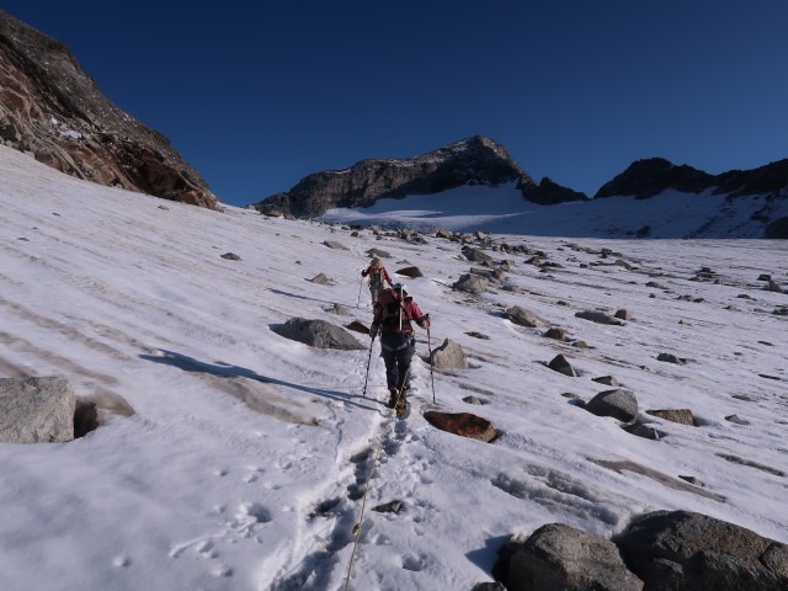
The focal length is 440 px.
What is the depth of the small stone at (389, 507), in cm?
374.0
